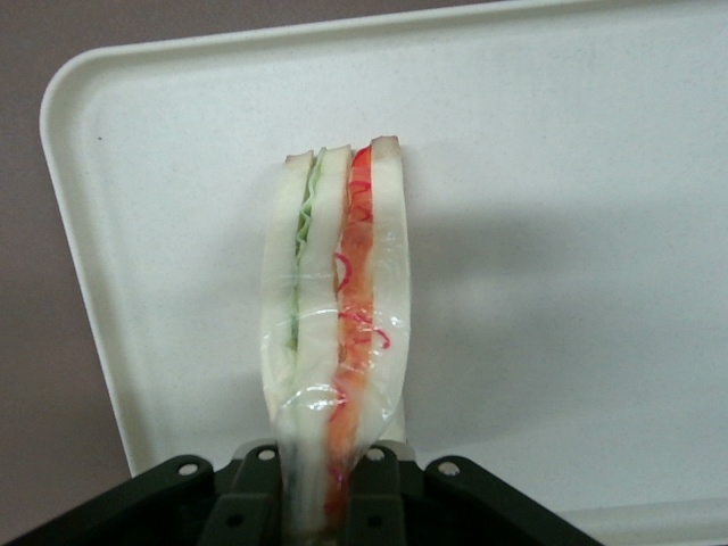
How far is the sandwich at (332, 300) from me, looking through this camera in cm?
I'd estimate 13.4 centimetres.

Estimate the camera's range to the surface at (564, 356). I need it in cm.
Its depth is about 21.5 centimetres.

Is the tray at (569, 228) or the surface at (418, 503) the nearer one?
The surface at (418, 503) is nearer the lens.

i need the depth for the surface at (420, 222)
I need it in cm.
Close to 20.1 centimetres.

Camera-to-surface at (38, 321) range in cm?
Approximately 21.6 centimetres.

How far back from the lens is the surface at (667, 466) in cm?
Maybe 22.9 centimetres.

